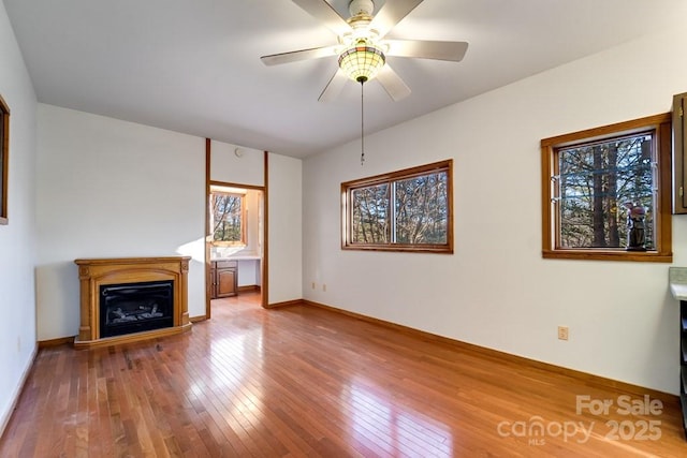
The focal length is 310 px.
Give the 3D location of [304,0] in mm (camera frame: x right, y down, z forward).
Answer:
(-198, -1153, 1569)

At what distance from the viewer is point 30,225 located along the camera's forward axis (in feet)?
10.2

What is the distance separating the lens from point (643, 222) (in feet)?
7.87

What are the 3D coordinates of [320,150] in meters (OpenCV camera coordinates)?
(-0.39, -1.33, 5.29)

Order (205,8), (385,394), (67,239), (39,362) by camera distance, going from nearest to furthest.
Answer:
(205,8)
(385,394)
(39,362)
(67,239)

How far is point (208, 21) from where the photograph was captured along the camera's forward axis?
2135 mm

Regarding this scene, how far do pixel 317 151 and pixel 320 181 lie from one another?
1.69ft

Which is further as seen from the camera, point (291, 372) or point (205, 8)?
point (291, 372)

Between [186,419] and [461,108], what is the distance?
3714 mm

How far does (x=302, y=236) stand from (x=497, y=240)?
3.56 m

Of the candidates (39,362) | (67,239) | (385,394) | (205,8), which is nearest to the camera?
(205,8)

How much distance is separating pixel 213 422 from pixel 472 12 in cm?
316

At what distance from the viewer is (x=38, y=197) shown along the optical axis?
3.43 metres

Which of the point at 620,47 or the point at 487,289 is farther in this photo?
the point at 487,289

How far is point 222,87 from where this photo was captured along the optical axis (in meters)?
3.04

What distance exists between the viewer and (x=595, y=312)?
2521 millimetres

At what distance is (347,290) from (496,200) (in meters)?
2.58

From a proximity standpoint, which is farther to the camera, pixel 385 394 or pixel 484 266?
pixel 484 266

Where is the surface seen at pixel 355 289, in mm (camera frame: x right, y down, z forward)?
(186, 905, 4688)

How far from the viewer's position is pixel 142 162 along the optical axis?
13.4ft

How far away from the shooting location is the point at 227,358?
3.09 m

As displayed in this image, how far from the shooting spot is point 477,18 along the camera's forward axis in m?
2.10

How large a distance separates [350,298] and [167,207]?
9.54 ft
